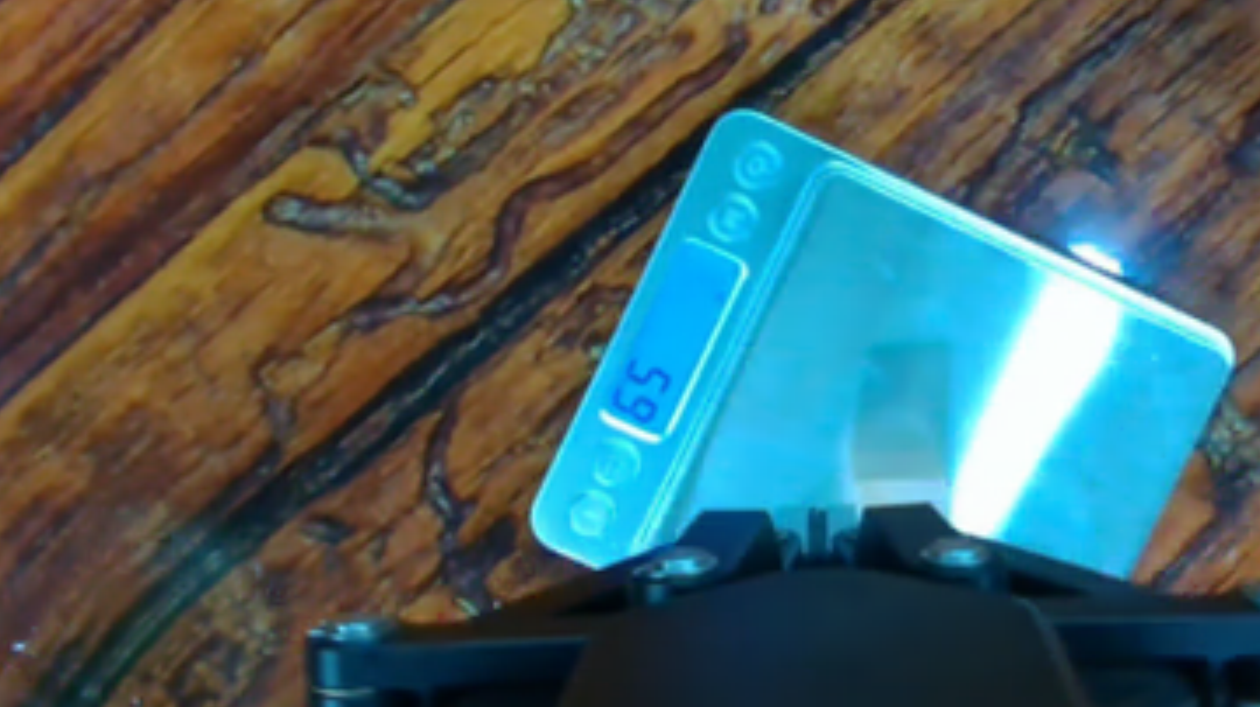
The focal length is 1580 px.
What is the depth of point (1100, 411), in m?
0.343
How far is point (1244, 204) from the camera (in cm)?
34.9
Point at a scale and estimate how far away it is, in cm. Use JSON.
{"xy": [873, 355], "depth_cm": 33.8}
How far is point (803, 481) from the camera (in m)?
0.340
